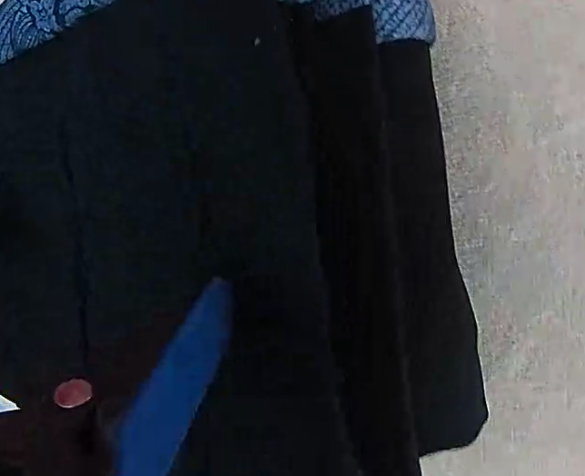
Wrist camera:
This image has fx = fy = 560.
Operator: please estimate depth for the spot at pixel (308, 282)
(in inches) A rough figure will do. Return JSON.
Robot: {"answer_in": 5}
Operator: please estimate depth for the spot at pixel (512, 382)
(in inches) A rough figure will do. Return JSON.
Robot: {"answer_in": 7}
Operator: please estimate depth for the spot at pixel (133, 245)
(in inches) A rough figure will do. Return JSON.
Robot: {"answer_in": 6}
